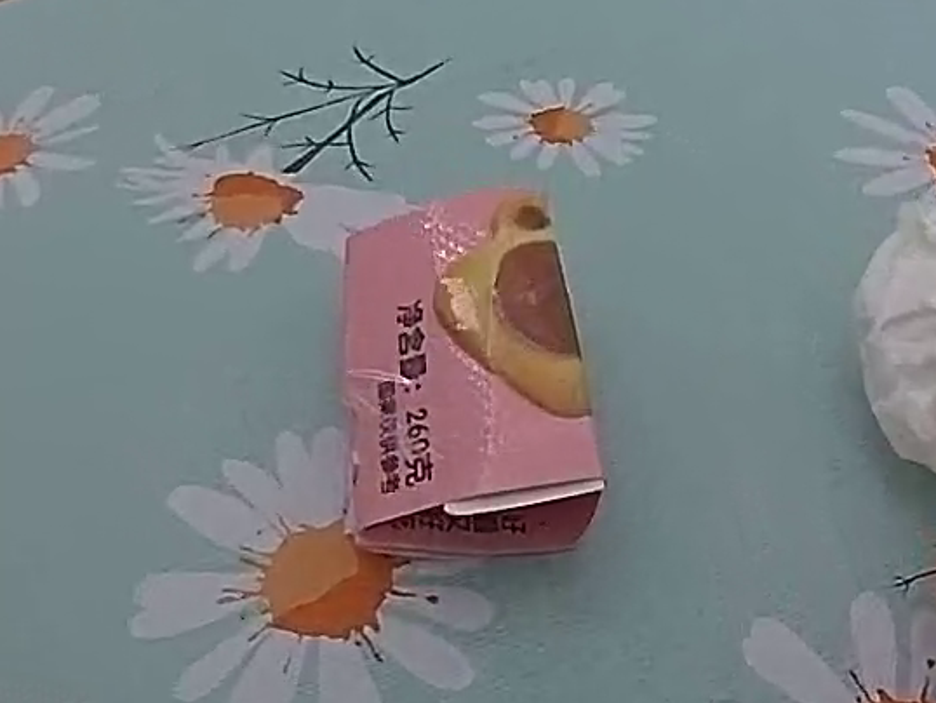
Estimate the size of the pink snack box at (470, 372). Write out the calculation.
Actual size: about 6.4 cm
Endpoints: (463, 195), (478, 552)
Size in pixels = sqrt((478 - 463)^2 + (552 - 195)^2) = 357 px
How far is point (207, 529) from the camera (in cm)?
18.1
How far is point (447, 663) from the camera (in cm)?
16.9
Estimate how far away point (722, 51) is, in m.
0.280
